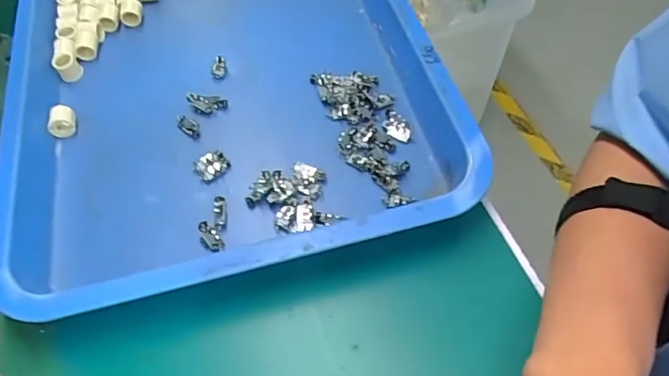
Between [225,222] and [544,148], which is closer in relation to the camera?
[225,222]

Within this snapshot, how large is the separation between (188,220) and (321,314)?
0.385 feet

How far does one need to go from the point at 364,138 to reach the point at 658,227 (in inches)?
8.17

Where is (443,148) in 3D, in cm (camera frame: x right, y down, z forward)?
(7.9, -2.8, 39.3)

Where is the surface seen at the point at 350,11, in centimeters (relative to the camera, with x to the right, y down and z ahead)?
(1.6, -17.7, 53.8)

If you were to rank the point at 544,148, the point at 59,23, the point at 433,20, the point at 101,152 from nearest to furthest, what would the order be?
1. the point at 101,152
2. the point at 59,23
3. the point at 433,20
4. the point at 544,148

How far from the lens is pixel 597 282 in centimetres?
31.4

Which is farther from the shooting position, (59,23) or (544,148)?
(544,148)

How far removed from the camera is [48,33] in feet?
1.649

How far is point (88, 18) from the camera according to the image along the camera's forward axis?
51.4 centimetres

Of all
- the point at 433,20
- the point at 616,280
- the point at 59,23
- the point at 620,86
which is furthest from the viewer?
the point at 433,20

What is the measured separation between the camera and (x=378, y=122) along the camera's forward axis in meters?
0.432

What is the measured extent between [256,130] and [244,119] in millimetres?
18

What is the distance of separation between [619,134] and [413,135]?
14.5cm

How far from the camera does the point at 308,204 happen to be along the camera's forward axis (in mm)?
390

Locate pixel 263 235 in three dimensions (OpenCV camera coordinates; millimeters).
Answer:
(-51, 34, 385)

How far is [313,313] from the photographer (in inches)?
15.14

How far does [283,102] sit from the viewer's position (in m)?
0.449

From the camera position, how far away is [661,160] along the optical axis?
34.7 centimetres

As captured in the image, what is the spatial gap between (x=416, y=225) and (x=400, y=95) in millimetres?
146

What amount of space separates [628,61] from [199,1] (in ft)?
1.333

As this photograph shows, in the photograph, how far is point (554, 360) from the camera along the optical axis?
27.8 cm

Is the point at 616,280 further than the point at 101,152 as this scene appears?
No
